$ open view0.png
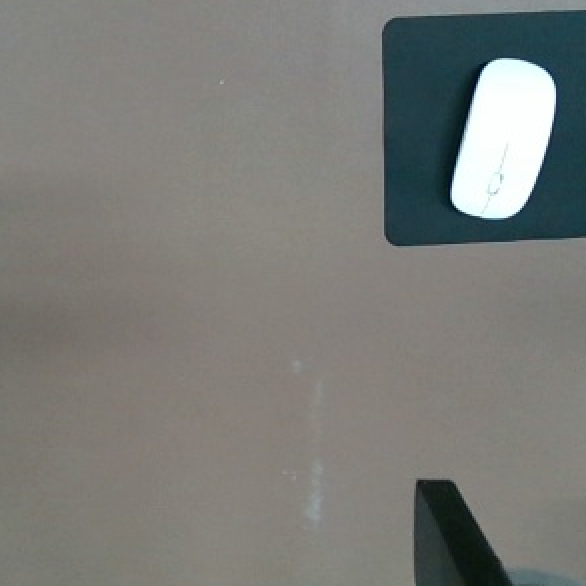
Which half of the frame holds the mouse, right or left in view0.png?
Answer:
right
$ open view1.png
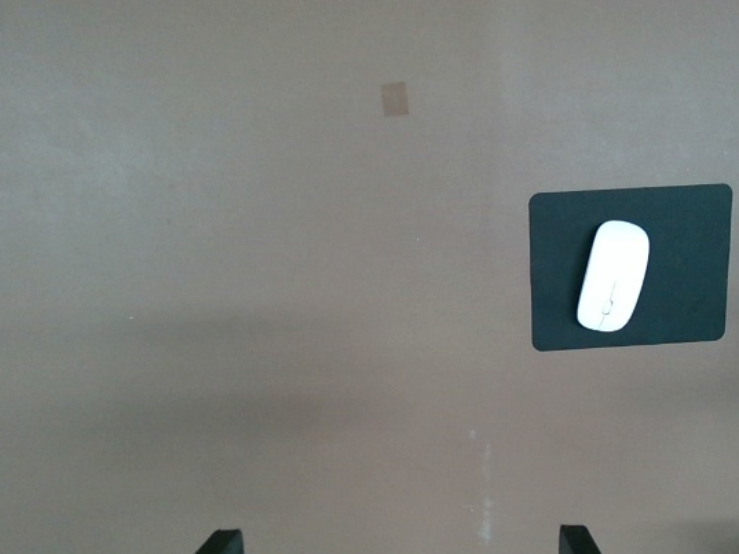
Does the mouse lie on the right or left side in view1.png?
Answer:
right
